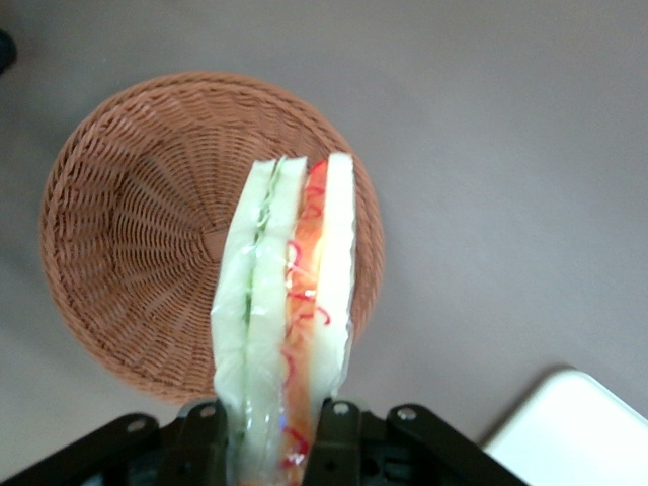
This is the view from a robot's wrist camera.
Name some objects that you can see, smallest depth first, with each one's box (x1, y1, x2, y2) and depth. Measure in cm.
1. brown wicker basket: [40, 72, 384, 403]; 37.0 cm
2. white rectangular object: [484, 370, 648, 486]; 41.5 cm

